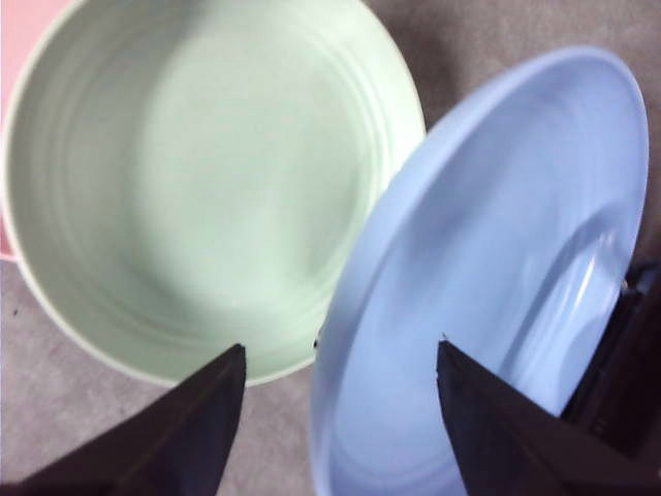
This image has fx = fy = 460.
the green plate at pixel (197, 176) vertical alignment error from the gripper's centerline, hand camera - Up by 22 mm
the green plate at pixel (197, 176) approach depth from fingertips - 121 mm
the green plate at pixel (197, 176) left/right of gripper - Left
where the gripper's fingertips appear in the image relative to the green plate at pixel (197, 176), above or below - Below
